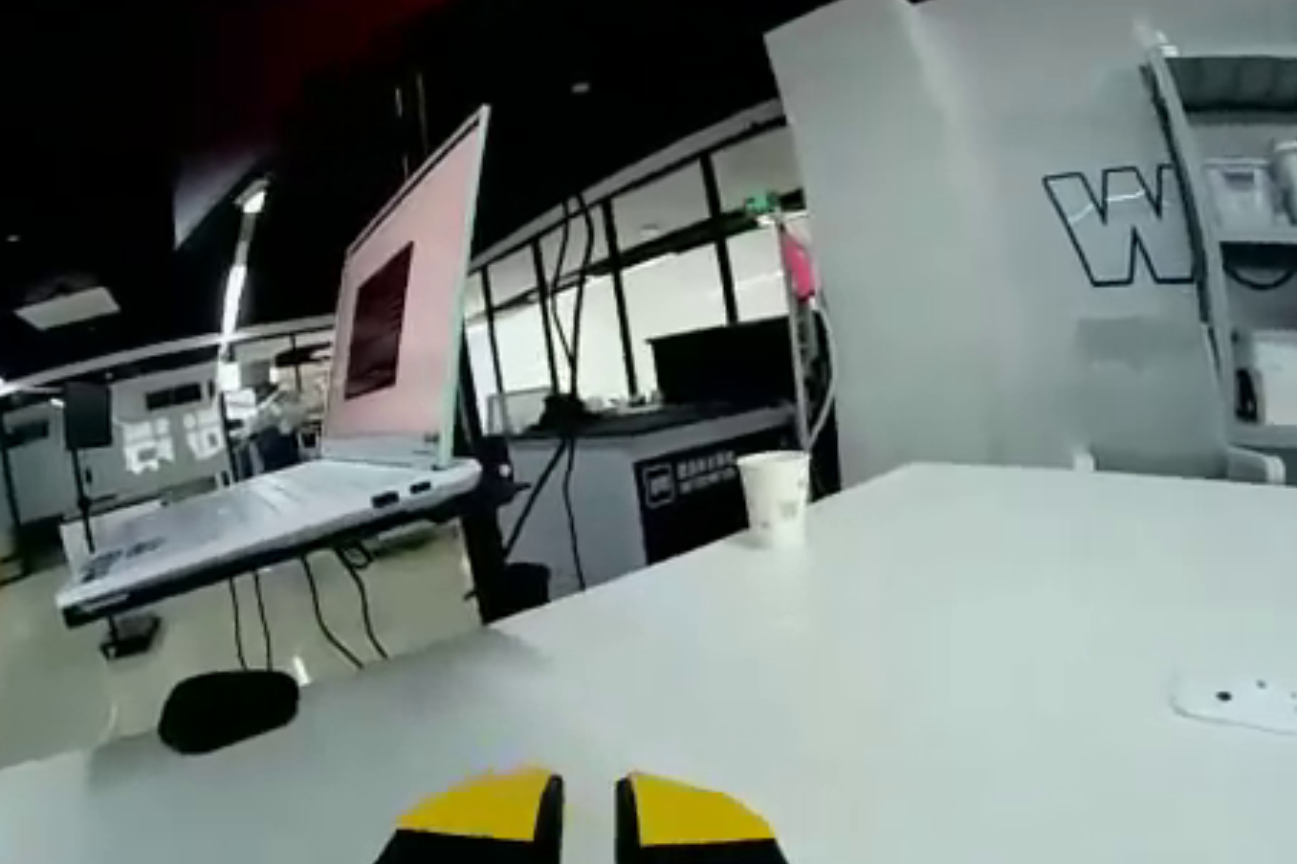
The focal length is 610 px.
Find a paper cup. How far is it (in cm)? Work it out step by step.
Location: (776, 495)
Edge pixels: (773, 452), (773, 538)
Size in pixels = 538 - 452 = 86 px
Physical size ~ 8.1 cm
Distance = focal length * physical size / size in pixels = 610 * 8.1 / 86 = 57.5 cm
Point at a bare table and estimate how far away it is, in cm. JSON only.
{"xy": [913, 673], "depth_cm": 28.7}
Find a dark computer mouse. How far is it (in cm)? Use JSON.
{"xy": [228, 707], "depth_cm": 31.9}
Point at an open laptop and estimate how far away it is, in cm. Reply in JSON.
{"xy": [340, 429], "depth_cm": 55.7}
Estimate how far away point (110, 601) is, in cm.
24.5
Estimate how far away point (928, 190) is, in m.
1.87
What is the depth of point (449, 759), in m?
0.28
